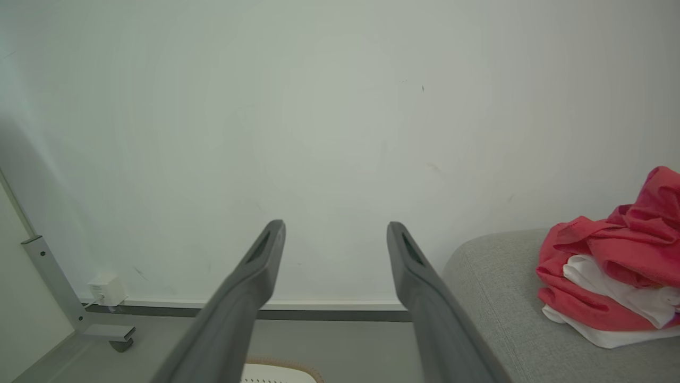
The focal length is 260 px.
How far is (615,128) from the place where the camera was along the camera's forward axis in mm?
459

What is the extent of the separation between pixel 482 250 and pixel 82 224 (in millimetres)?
1096

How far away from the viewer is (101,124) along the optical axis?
64.0 centimetres

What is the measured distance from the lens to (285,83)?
53.4cm

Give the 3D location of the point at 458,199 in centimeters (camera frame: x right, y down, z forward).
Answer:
(27.3, -3.1, 57.1)

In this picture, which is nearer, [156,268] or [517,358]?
[517,358]

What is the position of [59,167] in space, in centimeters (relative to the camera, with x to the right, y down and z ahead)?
(-79.6, -13.2, 71.4)

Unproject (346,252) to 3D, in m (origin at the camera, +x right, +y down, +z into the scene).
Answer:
(0.027, 0.102, 0.672)

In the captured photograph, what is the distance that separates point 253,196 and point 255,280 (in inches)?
23.72

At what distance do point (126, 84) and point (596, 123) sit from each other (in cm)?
100.3

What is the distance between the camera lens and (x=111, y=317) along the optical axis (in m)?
0.88

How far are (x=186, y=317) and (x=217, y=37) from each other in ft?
2.67

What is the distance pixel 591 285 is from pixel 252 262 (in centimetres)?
33.0

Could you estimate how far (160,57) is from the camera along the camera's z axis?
0.55 metres

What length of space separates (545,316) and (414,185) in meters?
0.35

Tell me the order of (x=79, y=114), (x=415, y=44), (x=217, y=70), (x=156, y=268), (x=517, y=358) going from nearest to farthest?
(x=517, y=358) → (x=415, y=44) → (x=217, y=70) → (x=79, y=114) → (x=156, y=268)

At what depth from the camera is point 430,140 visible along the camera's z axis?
0.53 m

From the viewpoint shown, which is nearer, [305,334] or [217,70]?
[217,70]

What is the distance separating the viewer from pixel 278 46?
508 millimetres

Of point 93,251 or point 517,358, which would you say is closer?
point 517,358

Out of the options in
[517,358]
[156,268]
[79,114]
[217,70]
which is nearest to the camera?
[517,358]

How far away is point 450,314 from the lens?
67mm

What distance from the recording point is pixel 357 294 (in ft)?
2.37
